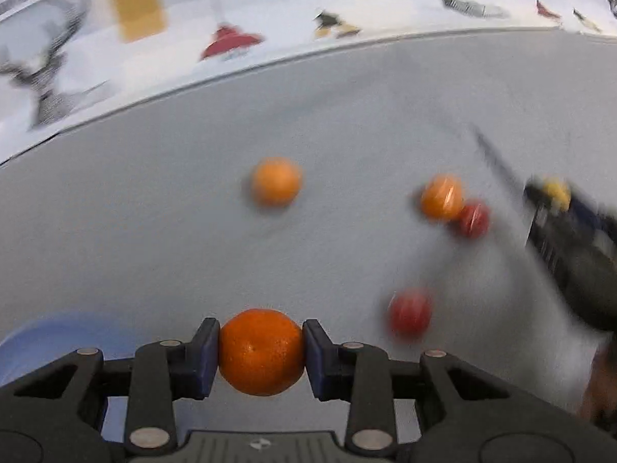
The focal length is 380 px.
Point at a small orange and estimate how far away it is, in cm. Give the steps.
Pixel: (261, 343)
Edge pixels: (261, 309), (261, 396)
Span in the image = 396 - 309 = 87 px
Real span ≈ 3.1 cm
Depth = focal length * real span / span in the image = 380 * 3.1 / 87 = 13.5 cm
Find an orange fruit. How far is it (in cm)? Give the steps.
Pixel: (278, 177)
Edge pixels: (251, 182), (301, 182)
Span in the image = 301 - 251 = 50 px
Real span ≈ 4.0 cm
Depth = focal length * real span / span in the image = 380 * 4.0 / 50 = 30.4 cm
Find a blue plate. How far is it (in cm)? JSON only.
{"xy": [54, 336], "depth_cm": 24.4}
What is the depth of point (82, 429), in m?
0.058
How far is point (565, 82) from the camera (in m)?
0.368
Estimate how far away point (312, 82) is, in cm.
38.3
